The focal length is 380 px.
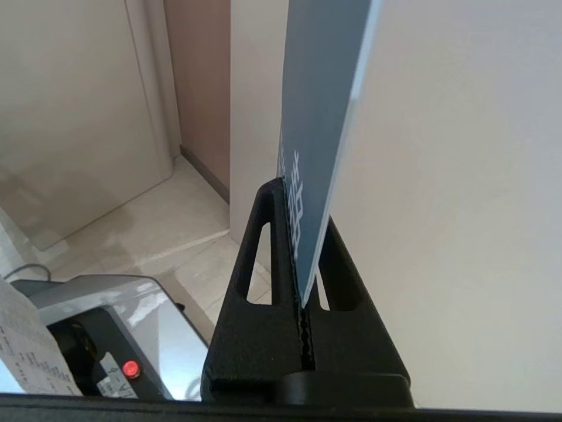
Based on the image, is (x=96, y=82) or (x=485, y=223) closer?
(x=485, y=223)

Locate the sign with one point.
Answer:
[313, 146]

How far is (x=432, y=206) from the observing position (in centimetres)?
45.8

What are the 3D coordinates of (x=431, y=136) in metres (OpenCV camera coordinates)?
(0.156, -0.077, 0.403)

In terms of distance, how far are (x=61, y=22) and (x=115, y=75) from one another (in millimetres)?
159

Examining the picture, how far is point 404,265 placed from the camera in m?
0.57

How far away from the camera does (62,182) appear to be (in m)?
0.85

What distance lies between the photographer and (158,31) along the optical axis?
825mm

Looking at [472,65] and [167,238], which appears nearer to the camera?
[472,65]

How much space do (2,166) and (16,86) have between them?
0.590 ft

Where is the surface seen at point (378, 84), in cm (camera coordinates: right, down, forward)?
(10.4, -13.6, 41.2)

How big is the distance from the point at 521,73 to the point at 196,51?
0.67 meters

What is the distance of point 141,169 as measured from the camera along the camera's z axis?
1.02 meters

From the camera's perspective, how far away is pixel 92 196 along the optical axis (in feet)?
3.14

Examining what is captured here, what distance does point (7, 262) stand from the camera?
0.97 metres

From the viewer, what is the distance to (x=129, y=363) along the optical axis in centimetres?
62.1

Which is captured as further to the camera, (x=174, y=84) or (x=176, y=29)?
(x=174, y=84)

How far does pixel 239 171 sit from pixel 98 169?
39.7 cm
